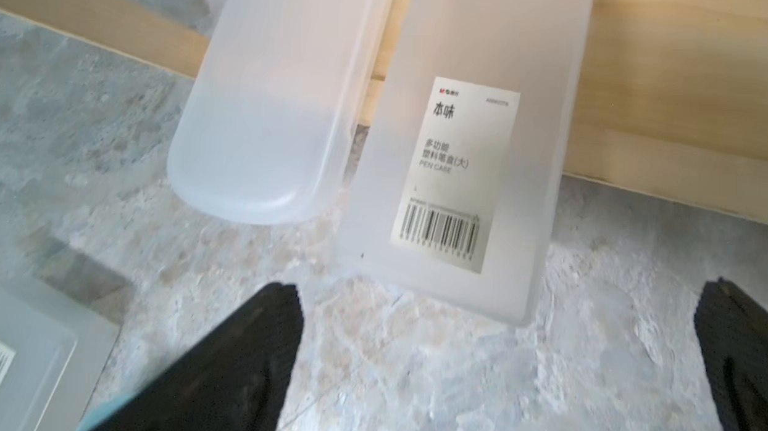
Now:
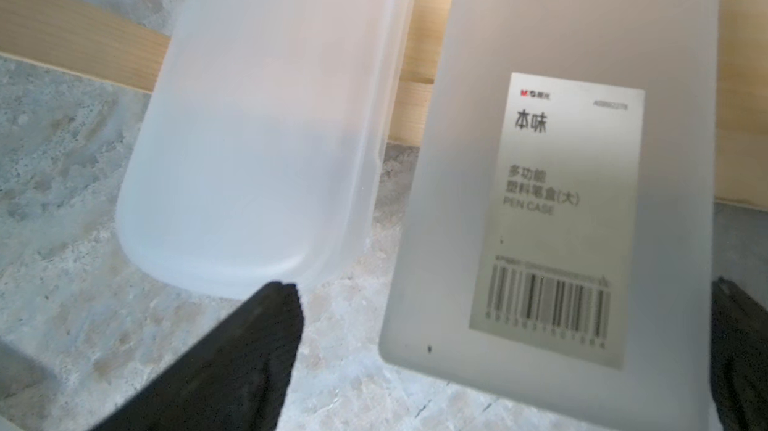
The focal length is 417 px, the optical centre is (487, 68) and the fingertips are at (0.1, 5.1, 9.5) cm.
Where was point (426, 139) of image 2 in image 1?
[375, 120]
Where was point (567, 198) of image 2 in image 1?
[460, 163]
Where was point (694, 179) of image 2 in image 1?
[546, 155]
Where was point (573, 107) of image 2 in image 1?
[472, 102]
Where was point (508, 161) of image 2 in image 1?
[426, 136]
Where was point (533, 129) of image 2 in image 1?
[444, 115]
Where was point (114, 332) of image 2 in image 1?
[174, 251]
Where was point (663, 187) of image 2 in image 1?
[524, 159]
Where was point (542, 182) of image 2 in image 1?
[446, 151]
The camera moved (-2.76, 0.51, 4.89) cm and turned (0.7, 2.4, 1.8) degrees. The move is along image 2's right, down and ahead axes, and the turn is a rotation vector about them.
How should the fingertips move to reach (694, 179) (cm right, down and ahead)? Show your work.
In image 1: (546, 155)
Lens distortion: small
With the camera's turn undone = (546, 155) rotated by (-0.7, -2.4, -1.8) degrees = (531, 158)
Disparity in x = 531 - 694 = -163 px
Pixels from centre = 531 - 487 = 44 px
Depth = (focal length * move right - pixels from centre * move ahead) / disparity = (417 * (-2.76) - 44 * 4.89) / (-163) = (-1150.92 - 215.16) / (-163) = -1366.08 / (-163) = 8.4 cm
Right of the camera = (x - centre x) * depth / focal length = (694 - 487) * 8.4 / 417 = 4.2 cm
Down from the camera = (y - centre y) * depth / focal length = (179 - 68) * 8.4 / 417 = 2.2 cm
Offset = (right, down, depth) - fingertips = (4.2, 2.2, 8.4) - (0.1, 5.1, 9.5) = (4.1, -2.9, -1.1) cm
Between the fingers? no
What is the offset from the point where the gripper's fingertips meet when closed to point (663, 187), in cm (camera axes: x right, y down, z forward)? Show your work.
In image 1: (524, 159)
Lens distortion: small
With the camera's turn undone = (524, 159) rotated by (-0.7, -2.4, -1.8) degrees = (509, 163)
Disparity in x = 509 - 663 = -154 px
Pixels from centre = 509 - 487 = 22 px
Depth = (focal length * move right - pixels from centre * move ahead) / disparity = (417 * (-2.76) - 22 * 4.89) / (-154) = (-1150.92 - 107.58) / (-154) = -1258.5 / (-154) = 8.2 cm
Right of the camera = (x - centre x) * depth / focal length = (663 - 487) * 8.2 / 417 = 3.5 cm
Down from the camera = (y - centre y) * depth / focal length = (187 - 68) * 8.2 / 417 = 2.3 cm
Offset = (right, down, depth) - fingertips = (3.5, 2.3, 8.2) - (0.1, 5.1, 9.5) = (3.4, -2.8, -1.3) cm
Between the fingers? no
